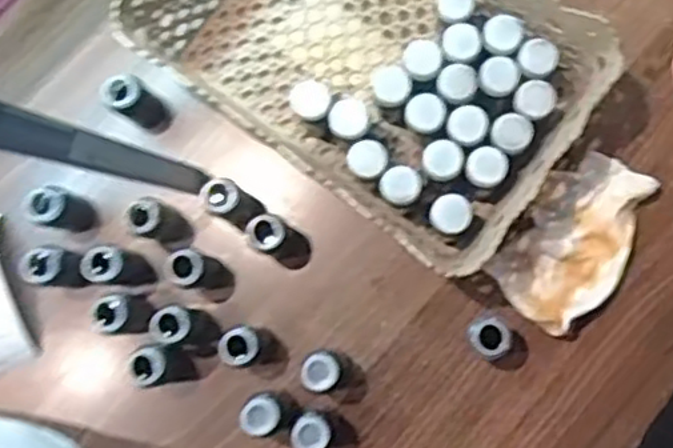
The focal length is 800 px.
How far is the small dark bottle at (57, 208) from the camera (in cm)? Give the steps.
Opposite edges: (25, 201), (97, 215)
True span ~ 5.2 cm
Span in pixels = sqrt((97 - 25)**2 + (215 - 201)**2) = 73 px
Distance from the camera = focal length * true span / span in pixels = 800 * 5.2 / 73 = 57.0 cm
